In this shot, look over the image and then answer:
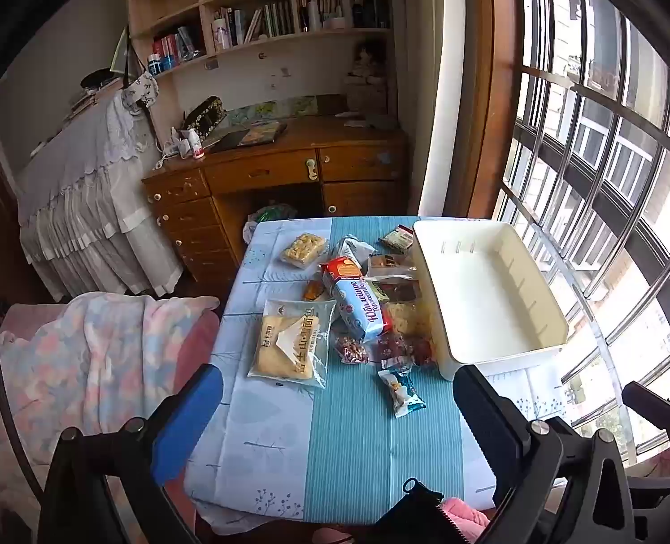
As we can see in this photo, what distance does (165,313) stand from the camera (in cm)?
68.1

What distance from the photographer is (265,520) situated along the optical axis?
0.273m

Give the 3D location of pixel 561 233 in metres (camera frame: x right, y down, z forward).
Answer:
(0.548, -0.105, 0.502)

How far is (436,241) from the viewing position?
582 millimetres

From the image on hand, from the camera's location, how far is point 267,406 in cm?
39.9

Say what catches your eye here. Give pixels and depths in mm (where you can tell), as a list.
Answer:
- small teal wrapper (401, 390): 383 mm
- white bin (530, 299): 462 mm
- clear bread packet (289, 341)
- table (359, 455): 337 mm

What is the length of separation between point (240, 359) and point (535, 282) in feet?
1.936

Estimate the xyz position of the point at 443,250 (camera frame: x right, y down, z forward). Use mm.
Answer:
(247, -52, 598)

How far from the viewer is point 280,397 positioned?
16.11 inches

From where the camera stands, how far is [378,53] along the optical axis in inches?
40.08

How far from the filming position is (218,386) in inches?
4.10

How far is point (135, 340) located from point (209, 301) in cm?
26.6

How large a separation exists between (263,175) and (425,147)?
651 millimetres

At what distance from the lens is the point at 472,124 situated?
677 millimetres

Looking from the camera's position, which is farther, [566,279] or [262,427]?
[566,279]

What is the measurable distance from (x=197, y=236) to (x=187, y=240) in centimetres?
8.0

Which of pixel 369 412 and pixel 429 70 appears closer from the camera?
pixel 369 412

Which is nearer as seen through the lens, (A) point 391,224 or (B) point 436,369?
(B) point 436,369
